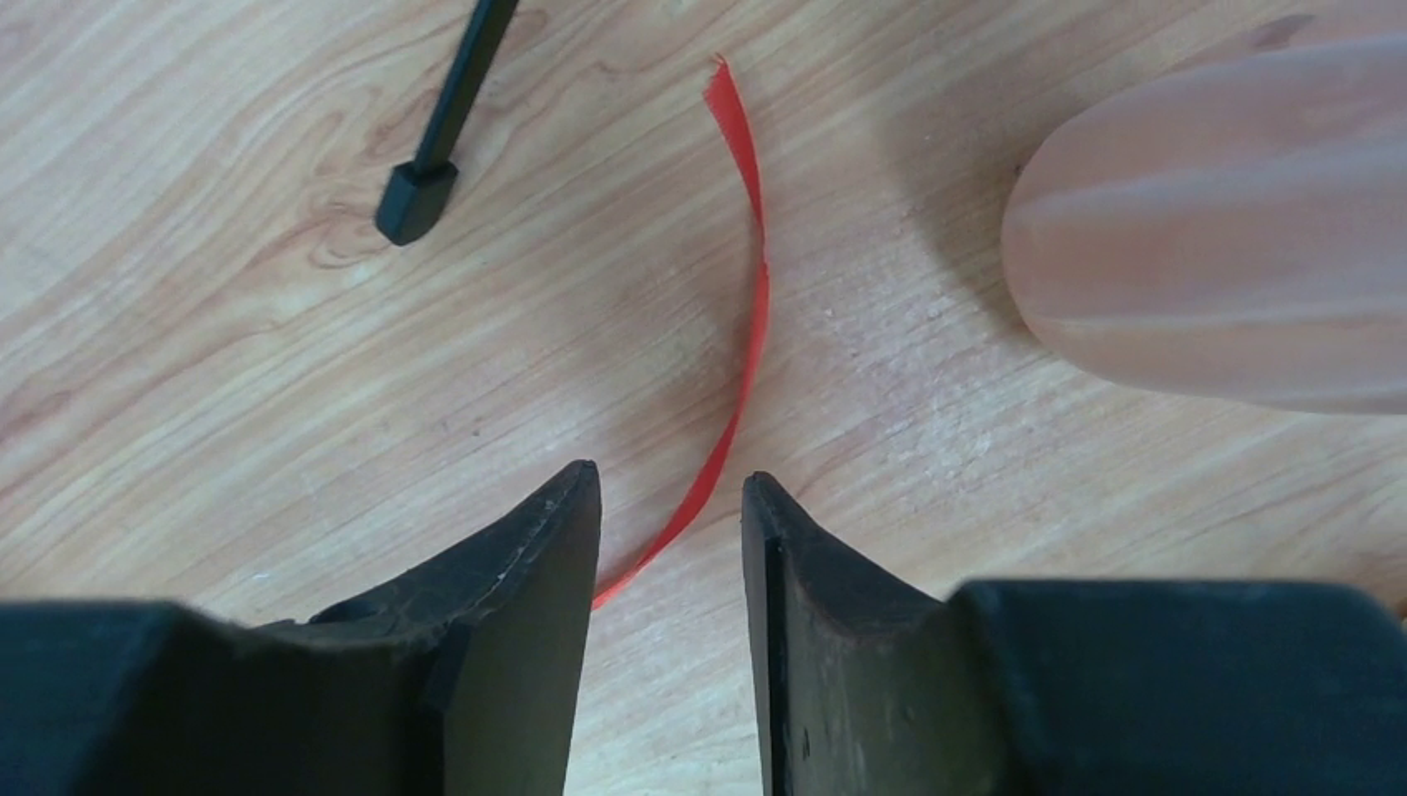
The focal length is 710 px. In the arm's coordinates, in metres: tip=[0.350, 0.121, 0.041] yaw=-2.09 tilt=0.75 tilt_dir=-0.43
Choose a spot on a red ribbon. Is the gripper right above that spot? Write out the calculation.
Red ribbon: at (725, 103)
Spot straight below the gripper: (682, 452)
Gap right in the picture ≈ 0.011 m
Gap up in the picture ≈ 0.082 m
Picture right, in the arm's axes = (cos(yaw), sin(yaw)) = (cos(-2.09), sin(-2.09)) = (-0.496, -0.868)
Picture up, in the arm's axes = (-sin(yaw), cos(yaw)) = (0.868, -0.496)
Move = gap right × picture right + gap up × picture up = 0.011 × (-0.496, -0.868) + 0.082 × (0.868, -0.496) = (0.066, -0.050) m
Target = tip + move = (0.350, 0.121) + (0.066, -0.050) = (0.416, 0.071) m
Distance to move = √(0.066² + (-0.050)²) = 0.083 m
Lined up (within 0.02 m)? 0.083 ≥ 0.02, so no
